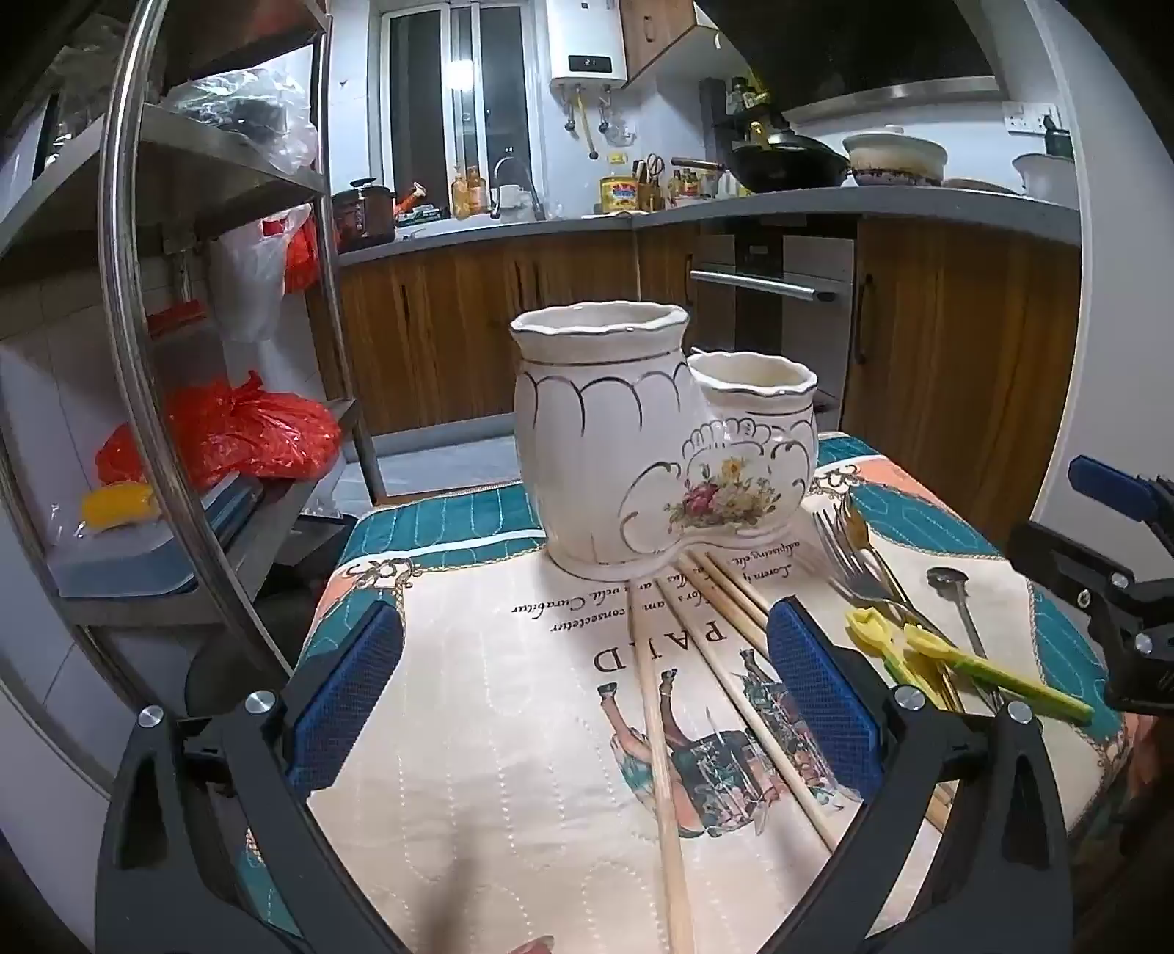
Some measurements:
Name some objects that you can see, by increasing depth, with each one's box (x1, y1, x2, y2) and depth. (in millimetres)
1. wooden chopstick: [656, 575, 838, 852]; 120 mm
2. white ceramic utensil holder: [511, 302, 817, 581]; 192 mm
3. silver spoon: [927, 566, 988, 659]; 195 mm
4. wooden chopstick: [674, 553, 955, 832]; 215 mm
5. red plastic bag: [95, 371, 342, 492]; 389 mm
6. black wok: [729, 130, 850, 193]; 833 mm
7. red plastic bag: [284, 216, 320, 294]; 1011 mm
8. dark rice cooker: [332, 178, 395, 252]; 1282 mm

